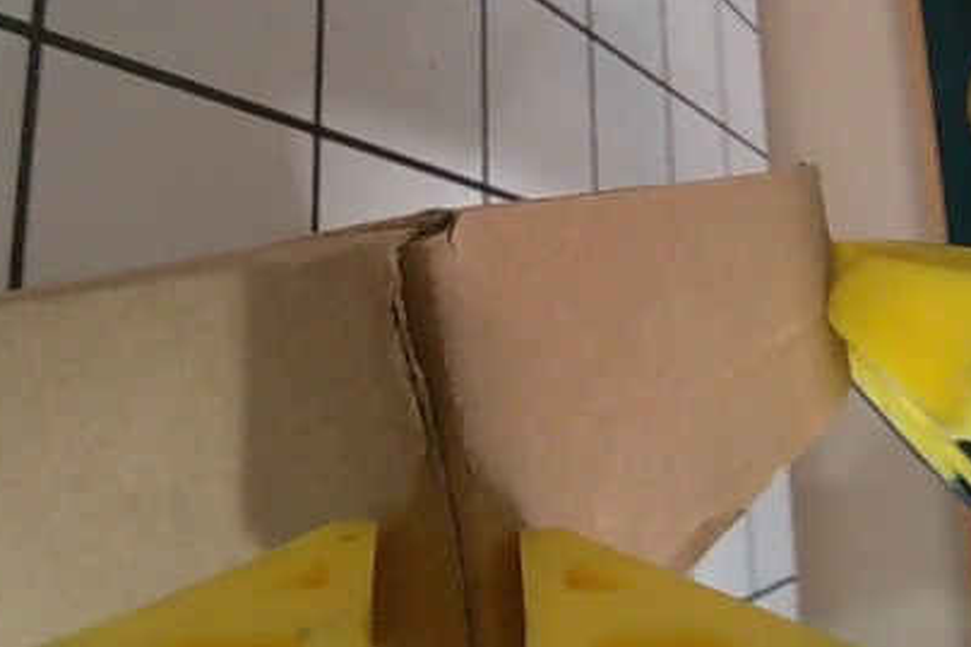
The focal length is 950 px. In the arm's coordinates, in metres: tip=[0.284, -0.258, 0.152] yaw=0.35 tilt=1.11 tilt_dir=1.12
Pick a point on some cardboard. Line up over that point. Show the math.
Cardboard: at (6, 470)
Where the gripper would land: (96, 540)
Error right in the image ≈ -0.007 m
Error up in the image ≈ 0.009 m
Image right, in the arm's axes = (cos(yaw), sin(yaw)) = (cos(0.35), sin(0.35)) = (0.939, 0.343)
Image up, in the arm's axes = (-sin(yaw), cos(yaw)) = (-0.343, 0.939)
Move = error right × image right + error up × image up = -0.007 × (0.939, 0.343) + 0.009 × (-0.343, 0.939) = (-0.010, 0.006) m
Goal = tip + move = (0.284, -0.258) + (-0.010, 0.006) = (0.274, -0.252) m
Length of the move = √((-0.010)² + 0.006²) = 0.012 m
Lined up before the move (within 0.02 m)? 0.012 < 0.02, so yes
